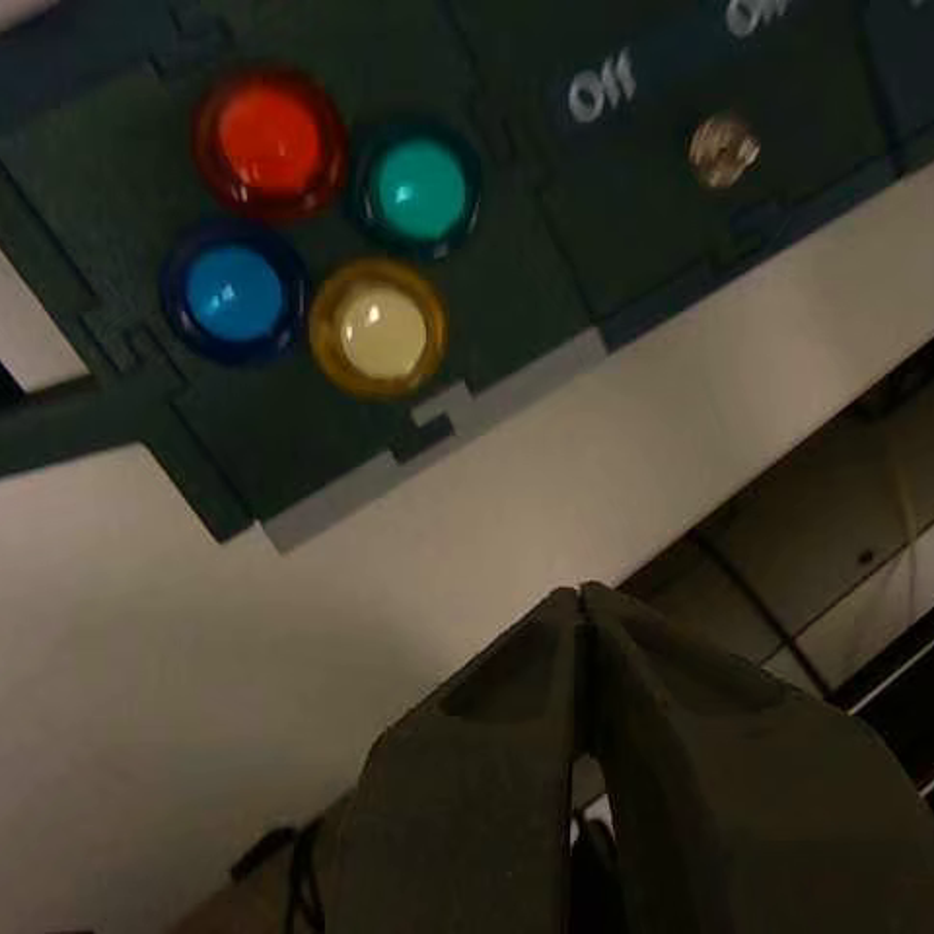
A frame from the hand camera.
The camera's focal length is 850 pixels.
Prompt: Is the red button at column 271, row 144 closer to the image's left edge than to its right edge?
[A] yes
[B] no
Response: A

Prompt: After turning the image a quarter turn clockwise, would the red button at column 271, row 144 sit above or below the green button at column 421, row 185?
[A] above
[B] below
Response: A

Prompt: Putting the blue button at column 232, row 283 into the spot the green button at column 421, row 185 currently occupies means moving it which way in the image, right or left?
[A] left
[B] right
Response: B

